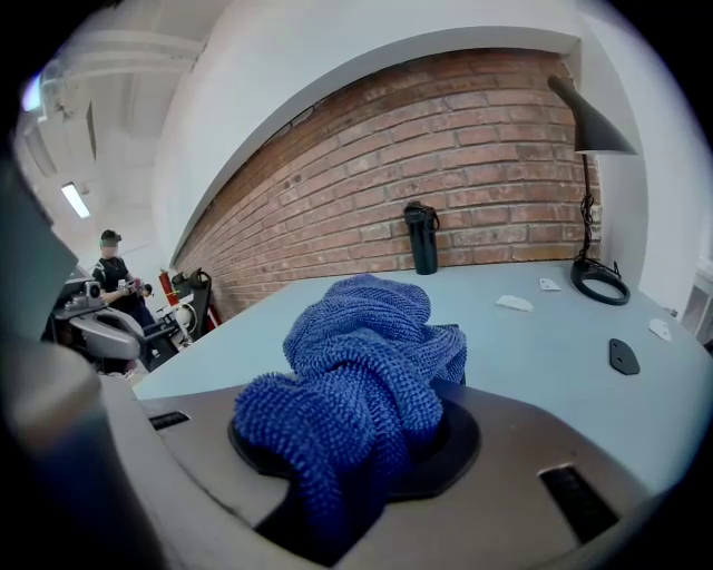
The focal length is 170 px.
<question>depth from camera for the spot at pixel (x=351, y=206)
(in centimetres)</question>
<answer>57.2 cm</answer>
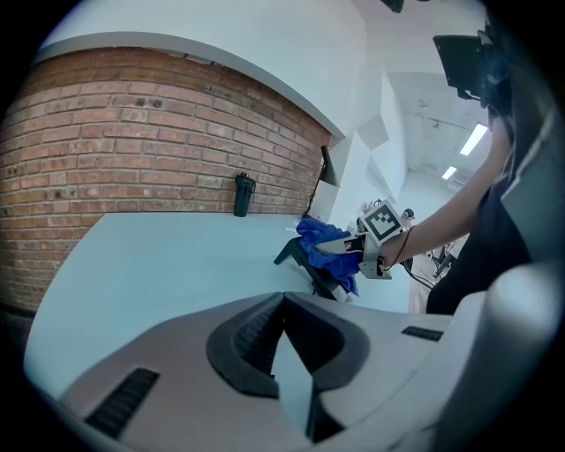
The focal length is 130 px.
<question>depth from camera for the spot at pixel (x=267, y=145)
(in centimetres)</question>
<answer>65.5 cm</answer>
